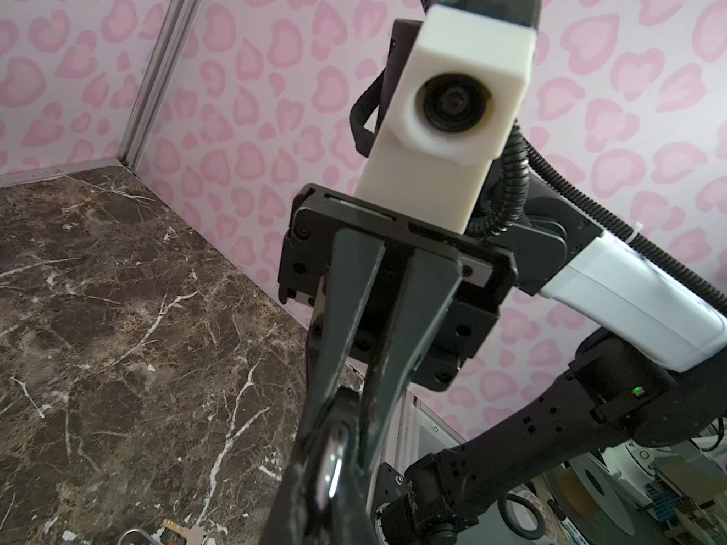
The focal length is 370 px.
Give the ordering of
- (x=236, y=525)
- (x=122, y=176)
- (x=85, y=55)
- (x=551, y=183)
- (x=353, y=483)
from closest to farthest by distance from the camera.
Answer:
(x=353, y=483) < (x=551, y=183) < (x=236, y=525) < (x=85, y=55) < (x=122, y=176)

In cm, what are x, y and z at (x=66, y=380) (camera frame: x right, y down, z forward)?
(-34.1, 11.6, 38.1)

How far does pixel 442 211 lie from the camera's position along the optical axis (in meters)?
0.162

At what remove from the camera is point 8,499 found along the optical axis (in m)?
0.290

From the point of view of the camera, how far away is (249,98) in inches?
26.81

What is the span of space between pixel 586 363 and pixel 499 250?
31.4 cm

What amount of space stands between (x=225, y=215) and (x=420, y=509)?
61.8 centimetres

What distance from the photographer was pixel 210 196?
0.764 meters

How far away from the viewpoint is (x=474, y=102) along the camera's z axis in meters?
0.114

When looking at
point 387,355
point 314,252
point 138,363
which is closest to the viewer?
point 387,355

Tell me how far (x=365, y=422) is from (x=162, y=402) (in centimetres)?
43.4

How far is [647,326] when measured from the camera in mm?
298

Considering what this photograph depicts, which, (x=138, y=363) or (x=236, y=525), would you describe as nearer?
(x=236, y=525)

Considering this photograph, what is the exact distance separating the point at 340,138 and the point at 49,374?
55.5 cm

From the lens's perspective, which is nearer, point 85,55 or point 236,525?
point 236,525

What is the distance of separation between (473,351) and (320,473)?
0.116 metres

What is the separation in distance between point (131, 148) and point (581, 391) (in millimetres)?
851

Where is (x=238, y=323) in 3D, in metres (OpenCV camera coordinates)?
(-0.221, 0.084, 0.622)

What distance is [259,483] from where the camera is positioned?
46.3 cm

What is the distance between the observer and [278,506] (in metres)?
0.075

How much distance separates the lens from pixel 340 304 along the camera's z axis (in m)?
0.133

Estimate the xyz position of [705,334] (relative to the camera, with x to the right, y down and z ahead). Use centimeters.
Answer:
(24.5, 4.2, 30.5)

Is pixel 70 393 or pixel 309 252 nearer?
pixel 309 252
